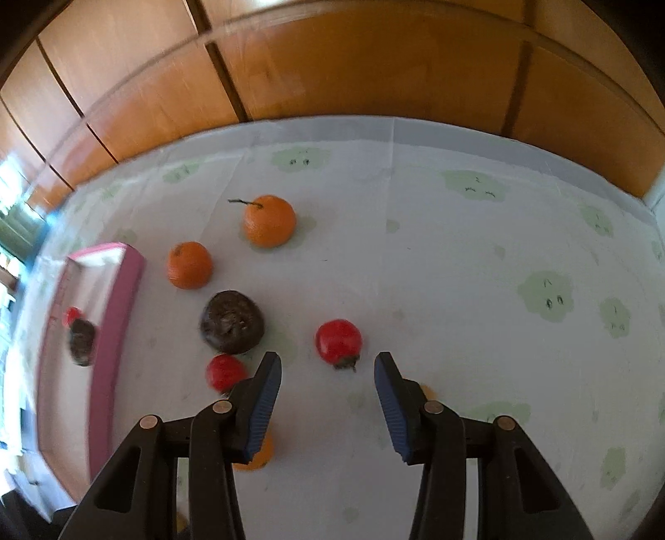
[request] Depth to point x=185, y=131, please.
a) 58 centimetres
b) 33 centimetres
c) 100 centimetres
d) 173 centimetres
[reply] b)
[request] how far point x=185, y=131 from point x=485, y=412
a) 29 centimetres
b) 54 centimetres
[reply] b)
[request] Relative to the camera, is point x=421, y=87 farther off than point x=485, y=412?
a) No
b) Yes
[reply] b)
[request] What's the distance to point x=338, y=204 from the camera position?
a) 21 centimetres
b) 155 centimetres
c) 79 centimetres
d) 41 centimetres
[reply] a)
[request] Estimate, in the real 3D scene, the distance from point x=531, y=331 to point x=421, y=87.
a) 29 centimetres
b) 20 centimetres
c) 13 centimetres
[reply] a)
[request] Would you say point x=531, y=331 is behind point x=350, y=507, depth-wise, from the camera's view?
a) Yes
b) No
[reply] a)
[request] What distance separates point x=329, y=407 from the camera?
a) 40 centimetres
b) 15 centimetres
c) 24 centimetres
[reply] b)
